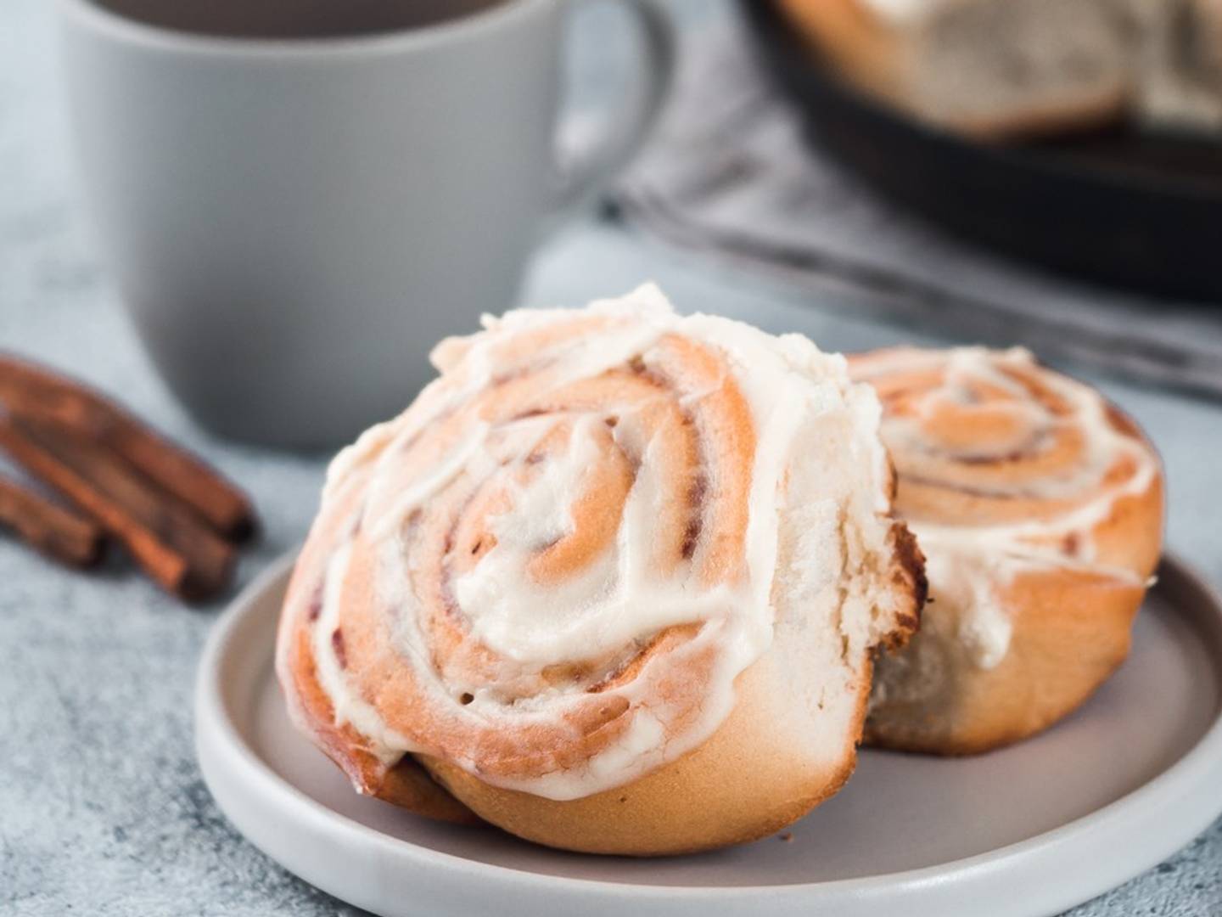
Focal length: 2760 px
The distance from the camera to the second cinnamon roll seen at 1009,543 comes out to 43 cm.
The physical width of the frosted cinnamon roll seen at 605,582 comes out to 9 cm.
Along the camera's viewing axis, the plate rim seen at 341,829 is 39 cm out.
